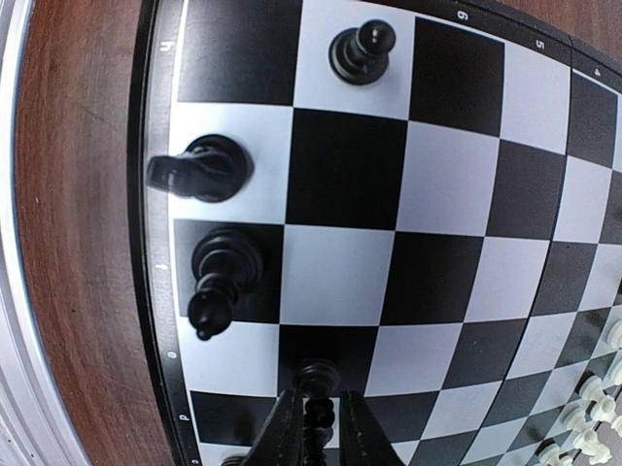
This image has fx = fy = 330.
Tell me whether the jaws would still fall short of the chessboard at (431, 209) once pushed 3.6 cm along their axis. Return JSON. -> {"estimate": false}
Does the chessboard at (431, 209) appear on the right-hand side relative to the gripper? Return JSON. -> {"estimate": true}
If I wanted my jaws lined up with the black pawn at (360, 50), how far would I slide sideways? I need it in cm. Return JSON. Count left as positive. -> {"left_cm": -0.8}
What's the camera's distance to the black pawn at (360, 50)? I need it in cm. Return JSON. -> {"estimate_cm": 6.5}
Is moving up or moving down in the wrist cam view what aims the gripper at the chessboard at (431, 209)? Return JSON. -> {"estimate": "up"}
